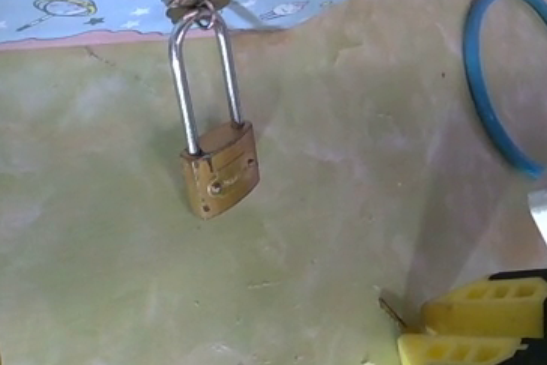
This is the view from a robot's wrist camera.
How distant is the small brass padlock at x=220, y=162 from the gripper fingertips? approx. 11.3 cm
